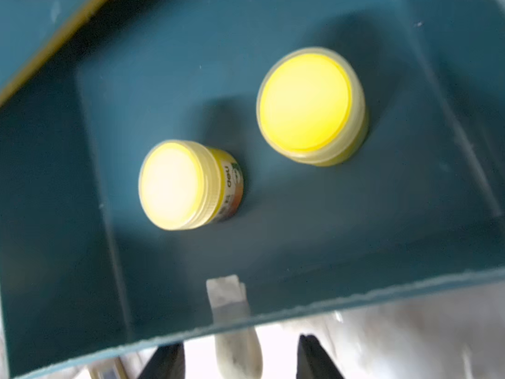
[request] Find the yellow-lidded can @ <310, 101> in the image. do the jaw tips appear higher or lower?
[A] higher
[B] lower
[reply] B
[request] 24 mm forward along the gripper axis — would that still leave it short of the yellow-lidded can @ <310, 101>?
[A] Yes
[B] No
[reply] A
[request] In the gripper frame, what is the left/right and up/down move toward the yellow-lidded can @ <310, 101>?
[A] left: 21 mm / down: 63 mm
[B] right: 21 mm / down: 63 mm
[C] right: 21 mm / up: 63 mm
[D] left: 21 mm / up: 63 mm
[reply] C
